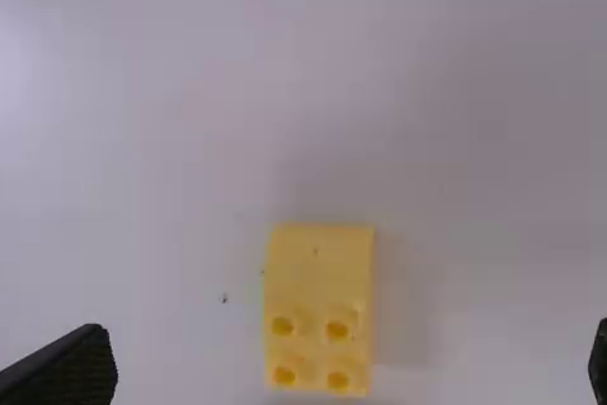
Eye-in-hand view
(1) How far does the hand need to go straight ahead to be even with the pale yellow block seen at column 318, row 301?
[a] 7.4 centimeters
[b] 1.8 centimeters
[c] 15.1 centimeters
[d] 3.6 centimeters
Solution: [d] 3.6 centimeters
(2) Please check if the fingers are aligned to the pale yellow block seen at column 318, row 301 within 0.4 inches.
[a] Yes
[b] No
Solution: [b] No
